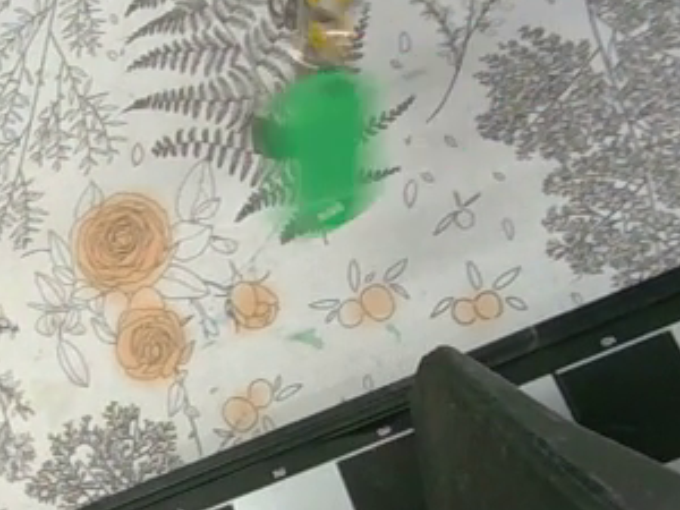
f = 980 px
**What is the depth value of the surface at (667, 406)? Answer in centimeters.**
Roughly 30.1 centimeters.

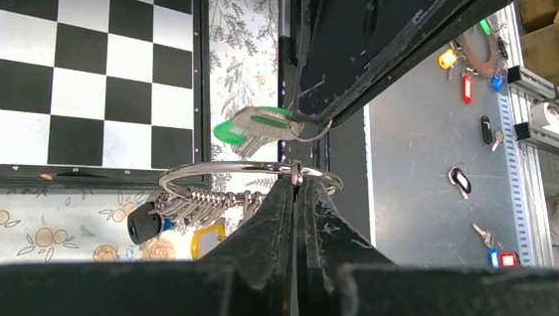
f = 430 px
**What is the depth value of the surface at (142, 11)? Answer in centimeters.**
Roughly 35.8 centimeters.

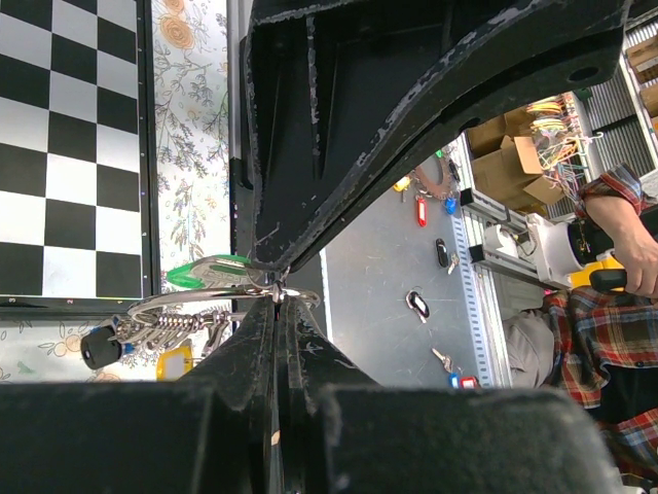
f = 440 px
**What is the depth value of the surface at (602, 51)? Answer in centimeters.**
Roughly 12.2 centimeters.

